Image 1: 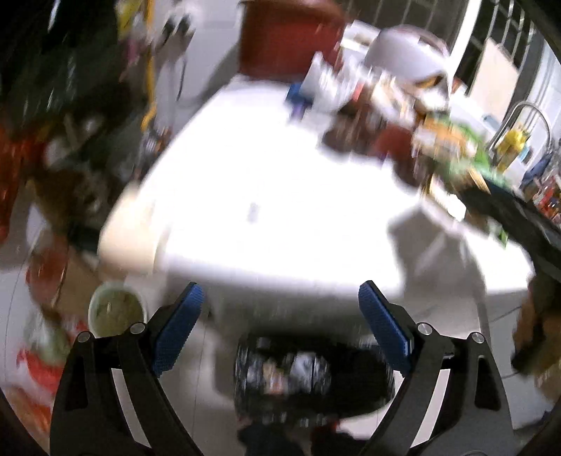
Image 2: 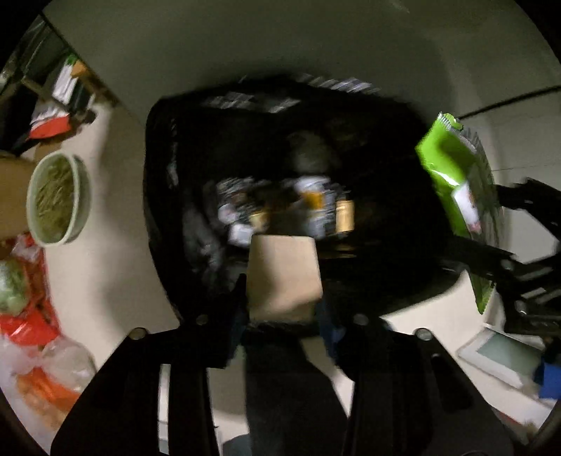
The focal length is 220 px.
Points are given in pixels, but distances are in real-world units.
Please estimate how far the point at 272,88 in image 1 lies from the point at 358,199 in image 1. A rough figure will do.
11 inches
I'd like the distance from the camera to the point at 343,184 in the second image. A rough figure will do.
22 inches
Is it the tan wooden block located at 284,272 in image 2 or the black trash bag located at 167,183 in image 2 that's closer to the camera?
The tan wooden block
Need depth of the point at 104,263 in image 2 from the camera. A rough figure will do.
19 inches
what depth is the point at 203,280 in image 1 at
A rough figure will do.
5 inches
